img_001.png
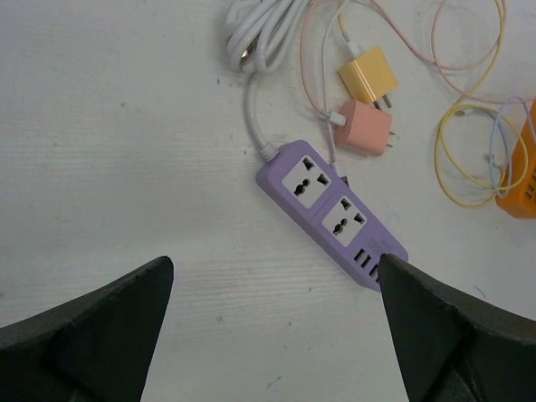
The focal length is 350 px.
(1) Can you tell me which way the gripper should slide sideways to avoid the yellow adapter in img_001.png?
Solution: left
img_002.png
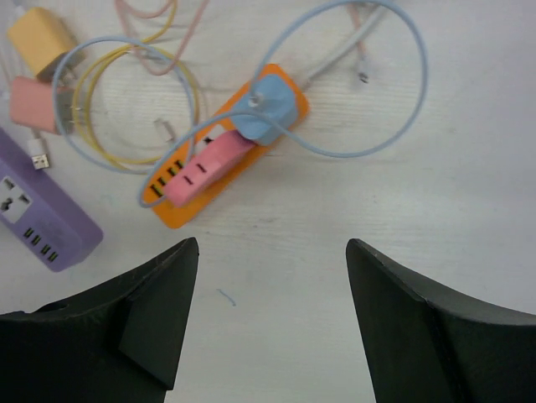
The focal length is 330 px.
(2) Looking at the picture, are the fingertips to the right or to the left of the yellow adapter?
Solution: right
